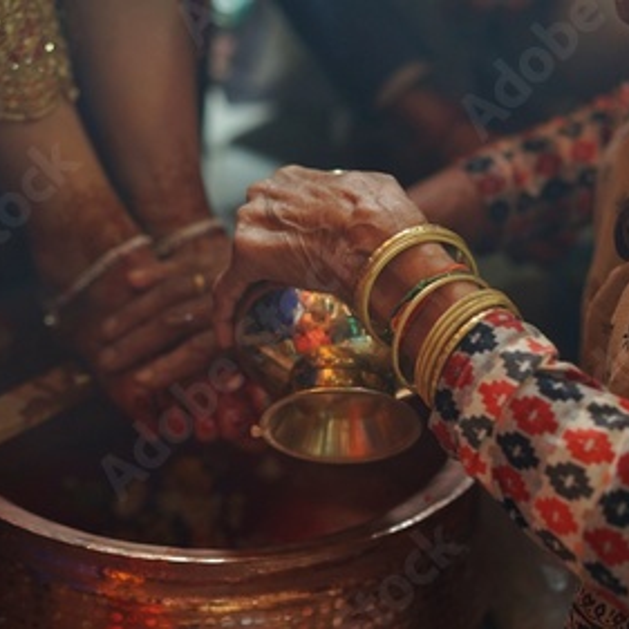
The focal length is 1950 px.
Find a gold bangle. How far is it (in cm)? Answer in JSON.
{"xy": [392, 254], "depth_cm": 94.2}
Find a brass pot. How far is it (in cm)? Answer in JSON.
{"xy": [169, 585], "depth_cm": 100.4}
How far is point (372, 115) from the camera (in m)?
1.639
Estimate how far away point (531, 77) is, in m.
1.550
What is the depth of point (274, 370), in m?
1.051
